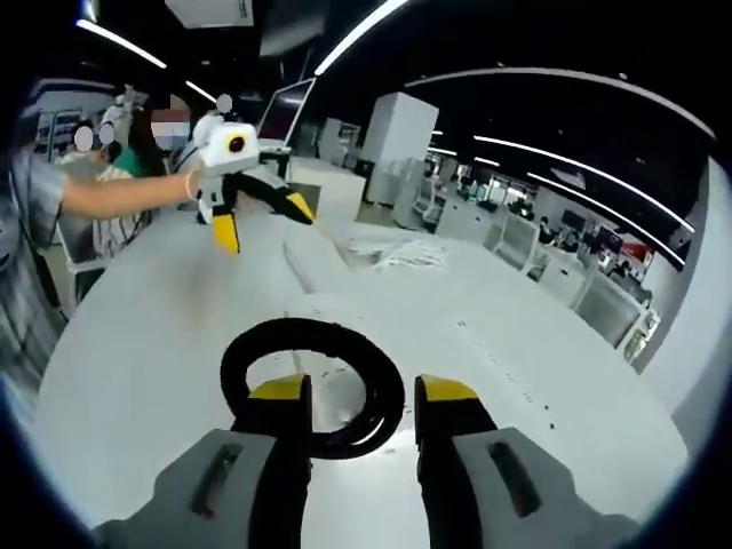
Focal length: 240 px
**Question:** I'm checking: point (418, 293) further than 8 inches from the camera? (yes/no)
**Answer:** Yes

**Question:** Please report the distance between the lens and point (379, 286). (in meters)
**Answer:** 0.430 meters

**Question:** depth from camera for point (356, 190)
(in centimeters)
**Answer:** 215.5 centimeters

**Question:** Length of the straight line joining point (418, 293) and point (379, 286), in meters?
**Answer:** 0.076 meters

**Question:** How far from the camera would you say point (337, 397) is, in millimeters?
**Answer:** 185 millimeters

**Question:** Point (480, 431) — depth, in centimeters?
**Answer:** 6.1 centimeters

